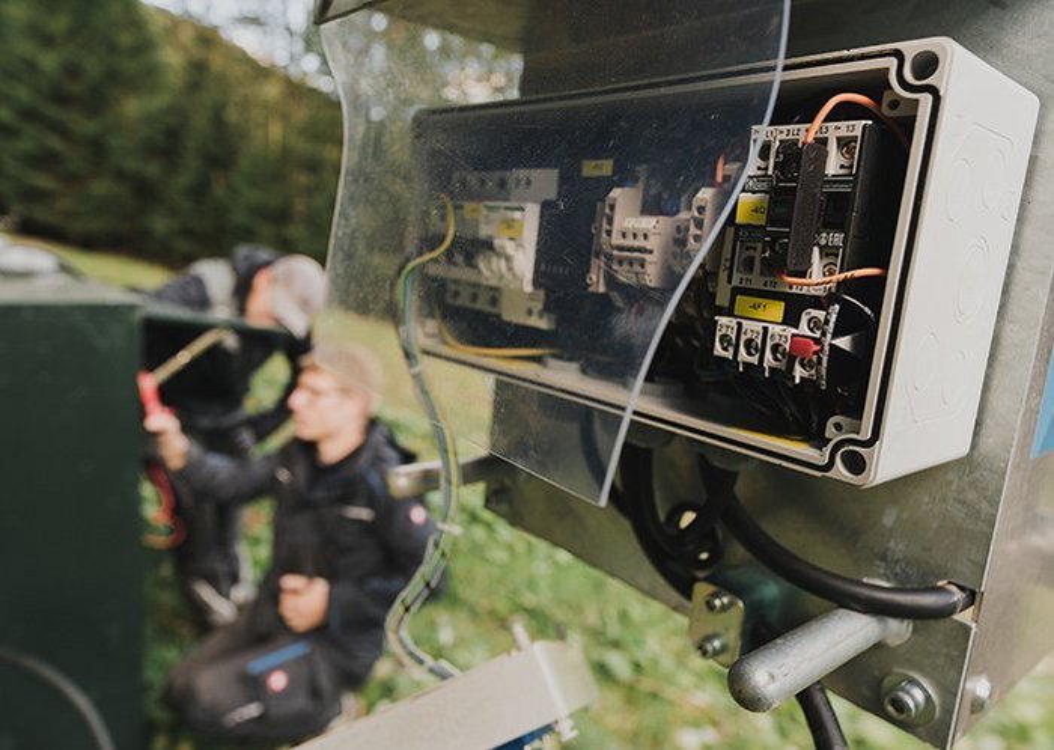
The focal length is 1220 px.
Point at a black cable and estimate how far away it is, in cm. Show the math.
Pixel: (833, 580)
Endpoints: (703, 475), (947, 616)
Size in the image = √((947 - 703)² + (616 - 475)²) = 282 px
Physical size ≈ 15.3 cm
Distance = focal length · physical size / size in the image = 1220 · 15.3 / 282 = 66.2 cm
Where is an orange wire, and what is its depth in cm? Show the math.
Pixel: (854, 101)
Endpoints: (816, 113), (902, 128)
Size in the image = √((902 - 816)² + (128 - 113)²) = 87 px
Physical size ≈ 4.5 cm
Distance = focal length · physical size / size in the image = 1220 · 4.5 / 87 = 63.1 cm
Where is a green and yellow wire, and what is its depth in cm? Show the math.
Pixel: (447, 481)
Endpoints: (425, 666), (443, 196)
Size in the image = √((443 - 425)² + (666 - 196)²) = 470 px
Physical size ≈ 29.6 cm
Distance = focal length · physical size / size in the image = 1220 · 29.6 / 470 = 76.8 cm
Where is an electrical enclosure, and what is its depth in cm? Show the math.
Pixel: (758, 270)
Endpoints: (419, 243), (1006, 261)
Size in the image = √((1006 - 419)² + (261 - 243)²) = 587 px
Physical size ≈ 31.9 cm
Distance = focal length · physical size / size in the image = 1220 · 31.9 / 587 = 66.3 cm
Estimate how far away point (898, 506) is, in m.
0.684
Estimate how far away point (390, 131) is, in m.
0.822
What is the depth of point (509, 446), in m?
0.725
